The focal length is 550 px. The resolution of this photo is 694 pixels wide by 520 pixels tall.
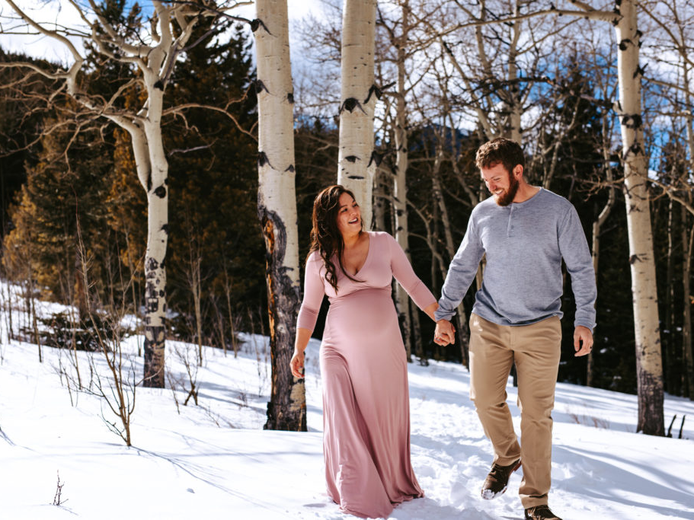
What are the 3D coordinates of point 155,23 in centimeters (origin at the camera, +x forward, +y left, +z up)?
(960, 336, 416)

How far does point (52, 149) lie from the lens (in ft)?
59.3

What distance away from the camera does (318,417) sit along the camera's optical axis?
6889 mm

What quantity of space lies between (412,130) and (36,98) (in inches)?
399

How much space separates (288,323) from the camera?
4.99 metres

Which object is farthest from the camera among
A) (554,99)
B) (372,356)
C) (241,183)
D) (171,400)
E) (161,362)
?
(241,183)

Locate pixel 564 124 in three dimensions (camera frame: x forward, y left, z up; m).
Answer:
(17.47, -6.92, 4.31)

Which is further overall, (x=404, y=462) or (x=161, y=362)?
(x=161, y=362)

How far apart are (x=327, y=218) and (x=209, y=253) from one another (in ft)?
43.0

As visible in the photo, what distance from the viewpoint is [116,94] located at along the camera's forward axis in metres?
9.55

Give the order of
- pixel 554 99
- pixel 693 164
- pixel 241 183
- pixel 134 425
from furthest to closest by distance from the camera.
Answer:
pixel 241 183 > pixel 554 99 > pixel 693 164 > pixel 134 425

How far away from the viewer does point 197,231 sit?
15435mm

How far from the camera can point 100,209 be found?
19.3 metres

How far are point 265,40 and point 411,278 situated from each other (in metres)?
2.83

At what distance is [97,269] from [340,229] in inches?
606

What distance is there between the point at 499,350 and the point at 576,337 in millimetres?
422

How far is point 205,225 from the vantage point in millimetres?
16349

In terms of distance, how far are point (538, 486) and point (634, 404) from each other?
9648 millimetres

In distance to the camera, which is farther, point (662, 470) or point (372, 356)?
point (662, 470)

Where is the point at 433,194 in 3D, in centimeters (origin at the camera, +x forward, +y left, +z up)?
(1900, -298, 227)

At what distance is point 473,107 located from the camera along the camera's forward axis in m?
10.6

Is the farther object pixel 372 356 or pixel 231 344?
pixel 231 344

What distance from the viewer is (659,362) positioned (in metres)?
6.43
